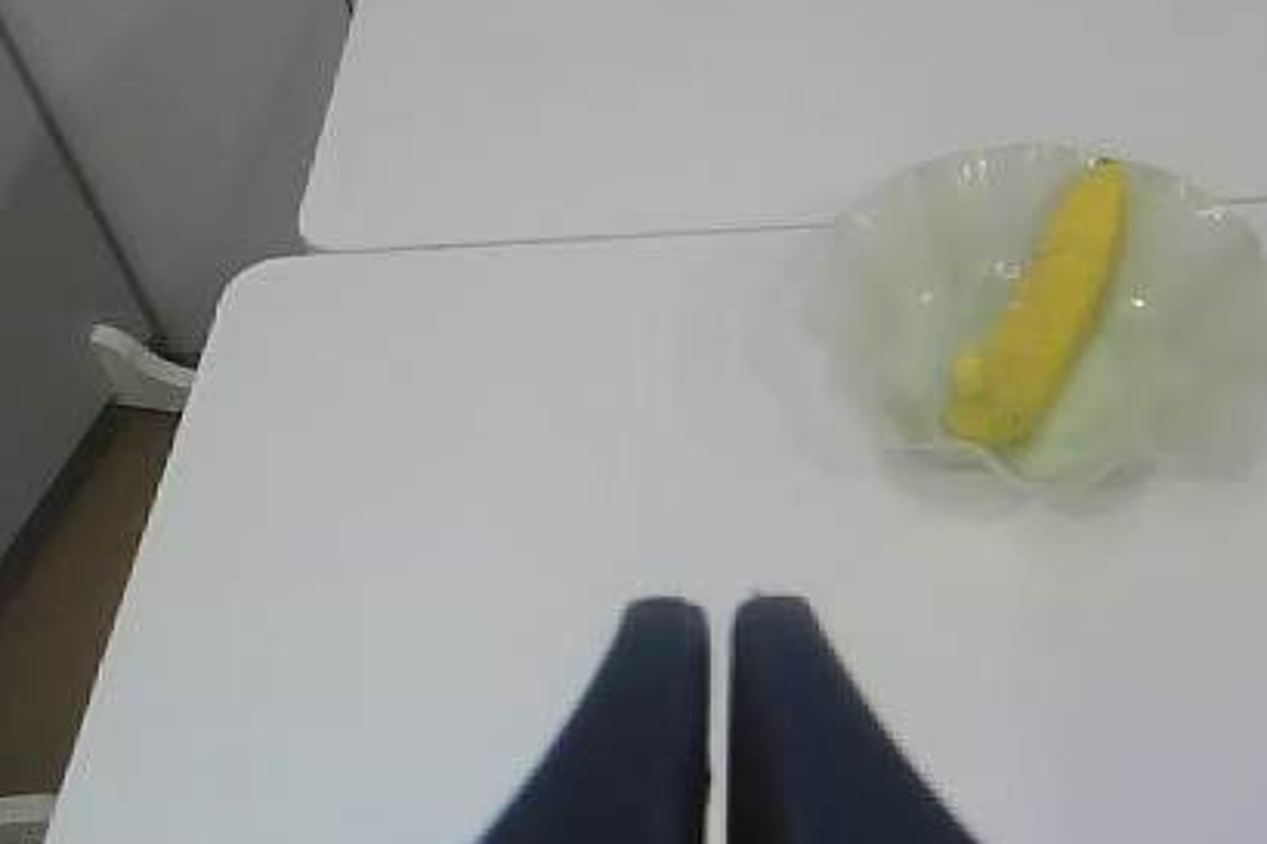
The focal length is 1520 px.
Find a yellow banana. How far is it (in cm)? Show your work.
Pixel: (1012, 372)
Endpoints: (1014, 286), (1086, 334)
Span in the image = √((1086 - 1014)² + (334 - 286)²) = 87 px
Real span ≈ 3.9 cm
Distance from the camera = focal length × real span / span in the image = 1520 × 3.9 / 87 = 68.1 cm
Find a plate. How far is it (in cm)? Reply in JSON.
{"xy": [1185, 375], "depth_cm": 71.4}
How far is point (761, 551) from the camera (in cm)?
67.0
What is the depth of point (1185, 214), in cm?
73.7
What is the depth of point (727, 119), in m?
0.889
